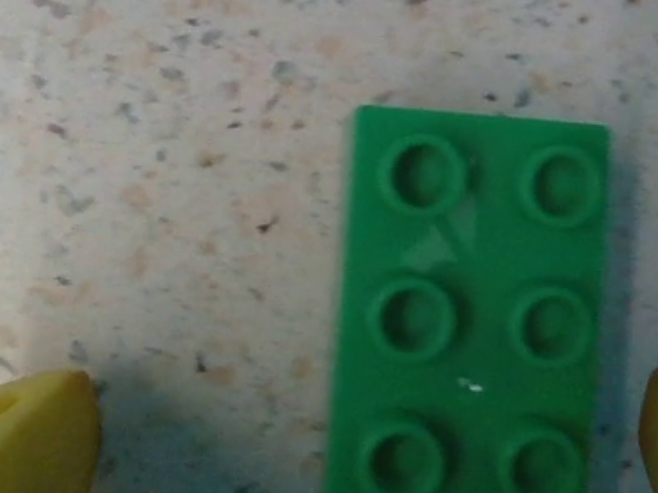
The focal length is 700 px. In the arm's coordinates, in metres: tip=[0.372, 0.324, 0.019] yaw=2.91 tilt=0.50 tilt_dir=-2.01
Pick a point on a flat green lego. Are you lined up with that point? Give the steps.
Flat green lego: at (481, 335)
Spot straight below the gripper: (368, 404)
Offset right in the picture ≈ 0.013 m
Offset up in the picture ≈ 0.010 m
Picture right, in the arm's axes = (cos(yaw), sin(yaw)) = (cos(2.91), sin(2.91)) = (-0.973, 0.230)
Picture up, in the arm's axes = (-sin(yaw), cos(yaw)) = (-0.230, -0.973)
Move = offset right × picture right + offset up × picture up = 0.013 × (-0.973, 0.230) + 0.010 × (-0.230, -0.973) = (-0.015, -0.007) m
Target = tip + move = (0.372, 0.324) + (-0.015, -0.007) = (0.357, 0.317) m
Distance to move = √((-0.015)² + (-0.007)²) = 0.017 m
Lined up (within 0.02 m)? 0.017 < 0.02, so yes
